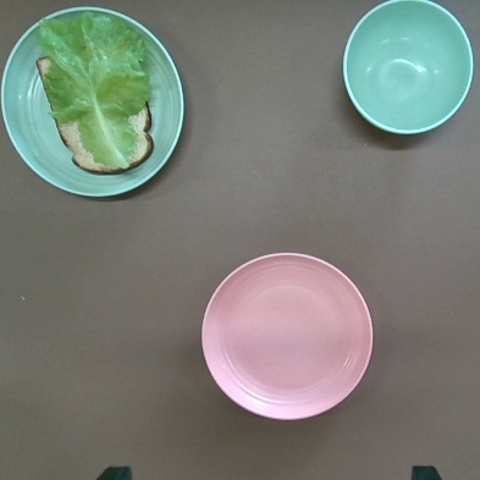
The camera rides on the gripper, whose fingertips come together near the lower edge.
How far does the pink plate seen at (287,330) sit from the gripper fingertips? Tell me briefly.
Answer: My estimate: 40.7 centimetres.
